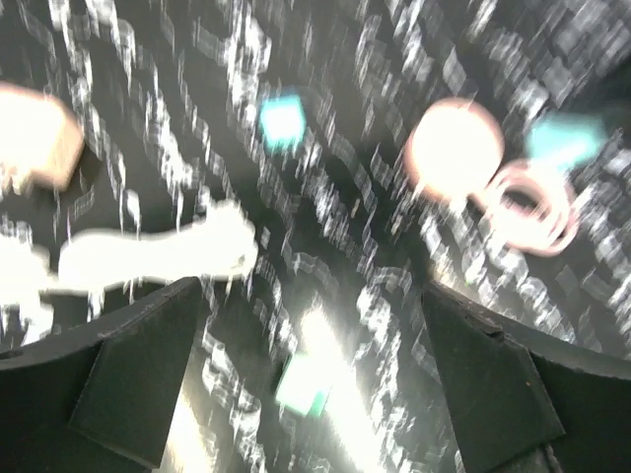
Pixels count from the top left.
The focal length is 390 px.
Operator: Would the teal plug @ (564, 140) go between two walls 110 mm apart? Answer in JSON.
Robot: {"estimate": true}
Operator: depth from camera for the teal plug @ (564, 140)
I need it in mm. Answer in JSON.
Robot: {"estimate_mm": 299}
